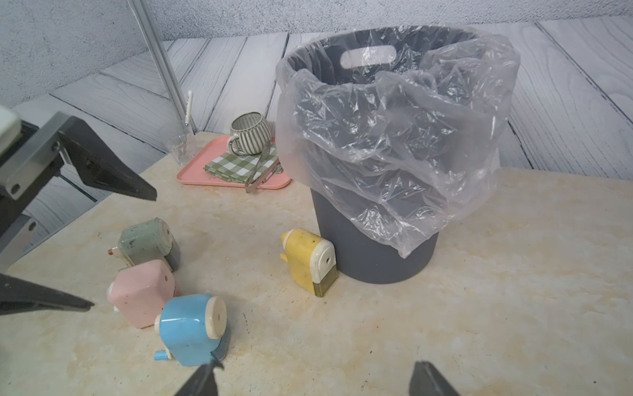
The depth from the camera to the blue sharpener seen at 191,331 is 34 cm.
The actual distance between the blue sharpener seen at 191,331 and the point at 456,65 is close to 37 cm.
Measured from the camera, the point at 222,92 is 83 cm away.
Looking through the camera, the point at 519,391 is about 31 cm away.
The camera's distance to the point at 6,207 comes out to 19 cm.
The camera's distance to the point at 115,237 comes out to 58 cm.
